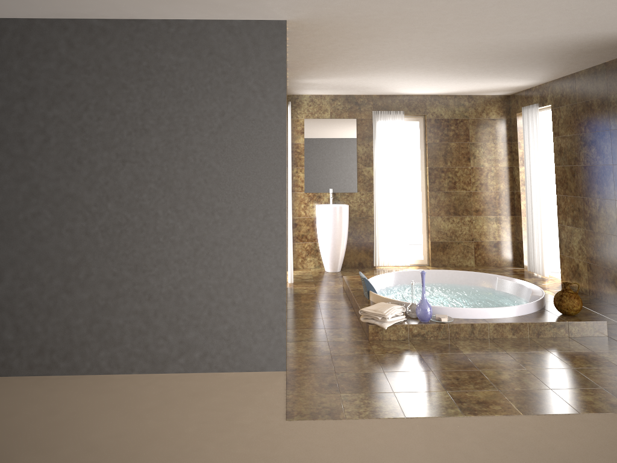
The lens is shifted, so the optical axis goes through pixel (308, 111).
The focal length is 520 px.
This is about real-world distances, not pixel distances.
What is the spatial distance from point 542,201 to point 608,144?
1569 millimetres

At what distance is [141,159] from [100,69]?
73 centimetres

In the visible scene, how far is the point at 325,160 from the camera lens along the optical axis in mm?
7592

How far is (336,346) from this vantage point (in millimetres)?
4116

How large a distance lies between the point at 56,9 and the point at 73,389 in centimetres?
251

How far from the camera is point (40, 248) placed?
11.9 feet

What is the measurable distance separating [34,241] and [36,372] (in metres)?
0.87

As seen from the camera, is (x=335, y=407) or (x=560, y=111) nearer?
(x=335, y=407)

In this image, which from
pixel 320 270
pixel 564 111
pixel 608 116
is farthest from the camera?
pixel 320 270

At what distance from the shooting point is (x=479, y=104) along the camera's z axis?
7786 mm

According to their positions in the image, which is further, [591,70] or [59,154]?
[591,70]

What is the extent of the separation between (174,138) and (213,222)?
2.17 ft

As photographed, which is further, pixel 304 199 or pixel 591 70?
pixel 304 199

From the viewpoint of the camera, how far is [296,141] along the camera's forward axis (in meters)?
7.61

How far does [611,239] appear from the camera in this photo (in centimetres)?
537

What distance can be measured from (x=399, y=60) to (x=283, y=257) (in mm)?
2523

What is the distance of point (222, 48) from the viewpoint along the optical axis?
3.85 meters

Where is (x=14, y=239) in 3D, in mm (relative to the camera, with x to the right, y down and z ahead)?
(-2056, 893, 3638)

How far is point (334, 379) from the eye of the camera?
3462 mm

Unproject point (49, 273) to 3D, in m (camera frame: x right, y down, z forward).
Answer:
(-1.80, 1.12, 3.62)

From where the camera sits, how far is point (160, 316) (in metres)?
3.62

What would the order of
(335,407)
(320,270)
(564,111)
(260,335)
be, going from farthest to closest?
(320,270)
(564,111)
(260,335)
(335,407)

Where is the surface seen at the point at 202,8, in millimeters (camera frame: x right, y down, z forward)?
(-735, -715, 3601)
